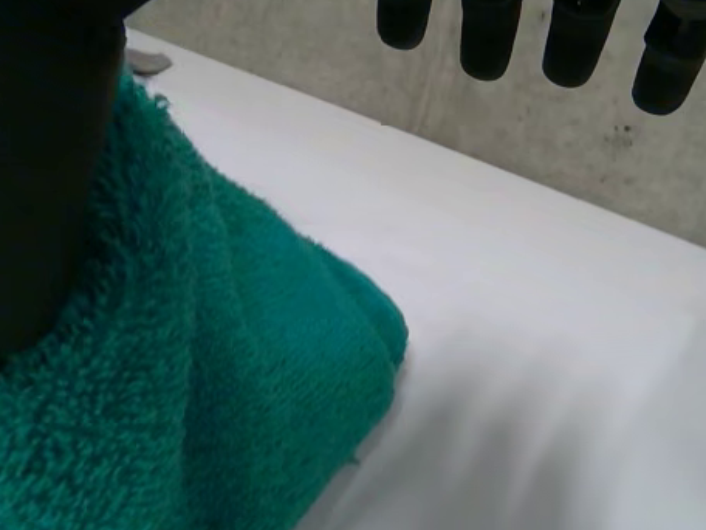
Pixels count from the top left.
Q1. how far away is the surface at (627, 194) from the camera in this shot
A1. 57.7 centimeters, roughly.

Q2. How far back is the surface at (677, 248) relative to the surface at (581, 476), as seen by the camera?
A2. Roughly 28.9 centimeters farther from the camera.

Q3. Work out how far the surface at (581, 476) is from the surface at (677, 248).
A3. Just about 36.3 centimeters.

